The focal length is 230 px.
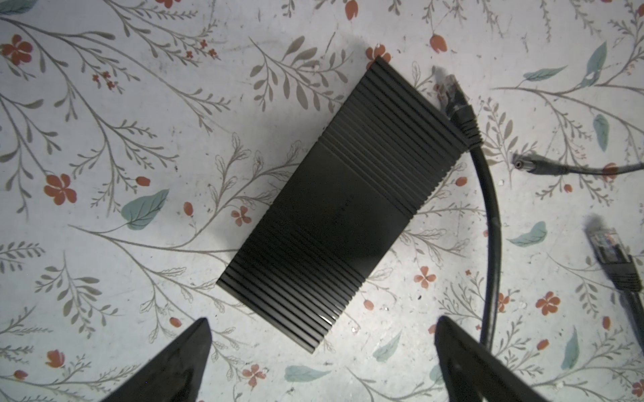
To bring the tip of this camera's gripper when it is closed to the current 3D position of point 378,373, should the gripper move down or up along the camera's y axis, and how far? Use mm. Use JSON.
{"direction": "down", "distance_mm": 63}

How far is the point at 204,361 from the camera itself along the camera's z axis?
9.1 centimetres

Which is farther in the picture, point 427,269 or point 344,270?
point 427,269

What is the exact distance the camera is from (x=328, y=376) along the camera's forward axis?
158 mm

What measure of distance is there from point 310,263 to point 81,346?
16.3 cm

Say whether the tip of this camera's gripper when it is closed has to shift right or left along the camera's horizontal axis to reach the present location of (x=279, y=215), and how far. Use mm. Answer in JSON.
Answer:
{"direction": "left", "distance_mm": 23}

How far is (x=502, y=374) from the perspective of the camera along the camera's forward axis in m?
0.063

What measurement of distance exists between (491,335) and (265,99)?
0.610 ft

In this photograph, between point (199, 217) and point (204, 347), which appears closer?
point (204, 347)

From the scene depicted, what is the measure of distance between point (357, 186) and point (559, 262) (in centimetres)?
15.8

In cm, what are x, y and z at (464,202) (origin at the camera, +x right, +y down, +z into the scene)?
(9.5, 0.1, 15.2)

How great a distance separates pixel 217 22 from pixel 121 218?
4.98 inches

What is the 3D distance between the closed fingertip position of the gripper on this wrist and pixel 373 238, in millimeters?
56

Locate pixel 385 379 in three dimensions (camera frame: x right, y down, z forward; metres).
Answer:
(0.045, 0.119, 0.161)

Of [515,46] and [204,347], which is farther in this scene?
[515,46]

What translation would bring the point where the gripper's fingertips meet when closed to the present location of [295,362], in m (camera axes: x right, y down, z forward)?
(-0.018, 0.054, 0.062)

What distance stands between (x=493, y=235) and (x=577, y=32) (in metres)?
0.138

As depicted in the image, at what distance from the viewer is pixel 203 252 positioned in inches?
5.75

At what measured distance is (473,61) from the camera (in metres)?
0.143

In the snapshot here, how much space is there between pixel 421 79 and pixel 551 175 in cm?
10.8

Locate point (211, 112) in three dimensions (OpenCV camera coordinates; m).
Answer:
(-0.068, -0.051, 0.138)

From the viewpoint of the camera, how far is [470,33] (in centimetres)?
14.1

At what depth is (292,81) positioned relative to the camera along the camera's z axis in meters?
0.139

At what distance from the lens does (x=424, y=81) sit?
0.469 ft

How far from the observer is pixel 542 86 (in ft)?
0.479

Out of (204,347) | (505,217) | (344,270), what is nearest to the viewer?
(204,347)

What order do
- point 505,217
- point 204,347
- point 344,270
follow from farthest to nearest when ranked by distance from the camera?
point 505,217
point 344,270
point 204,347
